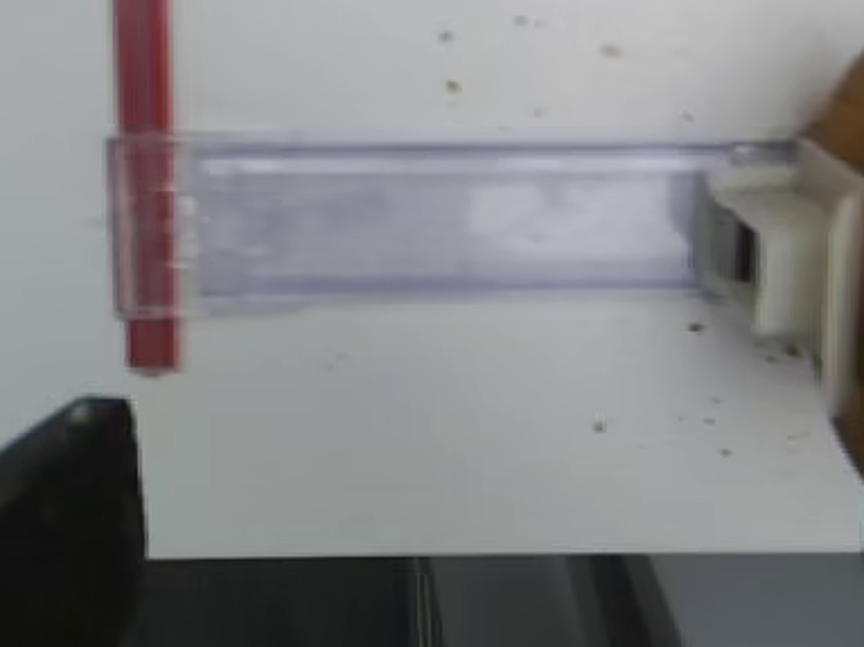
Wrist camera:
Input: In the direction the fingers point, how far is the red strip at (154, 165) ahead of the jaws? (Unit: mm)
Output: 115 mm or so.
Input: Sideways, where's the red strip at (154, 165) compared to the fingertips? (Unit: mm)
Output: Roughly 71 mm to the left for the red strip at (154, 165).
